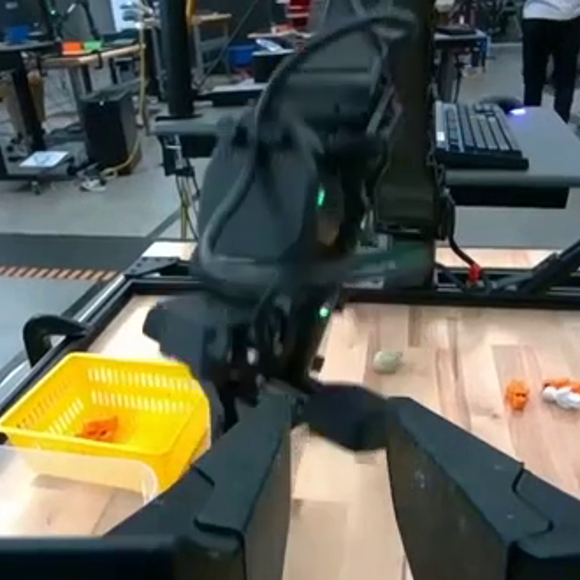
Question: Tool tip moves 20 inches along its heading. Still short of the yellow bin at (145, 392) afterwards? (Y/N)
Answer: N.

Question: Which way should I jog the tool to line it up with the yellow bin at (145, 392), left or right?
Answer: It's left for the yellow bin at (145, 392).

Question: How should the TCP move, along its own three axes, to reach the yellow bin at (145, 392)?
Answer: Shift 5.7 inches to the left, 7.3 inches down and 14.8 inches forward.

